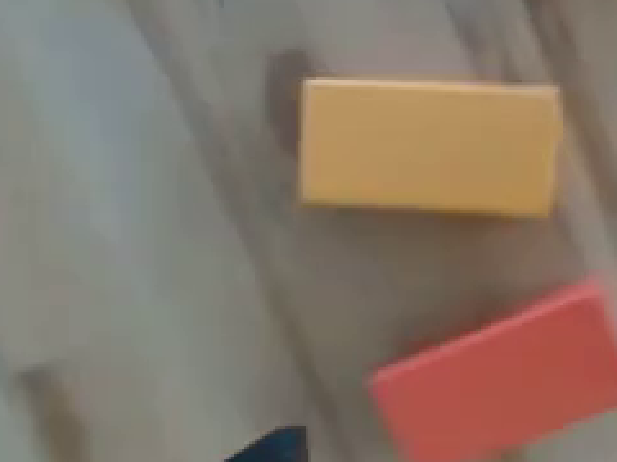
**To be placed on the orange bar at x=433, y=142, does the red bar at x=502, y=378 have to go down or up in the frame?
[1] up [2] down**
1

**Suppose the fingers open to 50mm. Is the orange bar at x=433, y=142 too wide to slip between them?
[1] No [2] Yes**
1

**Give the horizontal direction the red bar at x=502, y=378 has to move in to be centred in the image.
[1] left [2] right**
1

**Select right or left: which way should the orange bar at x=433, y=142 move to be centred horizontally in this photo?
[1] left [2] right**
1

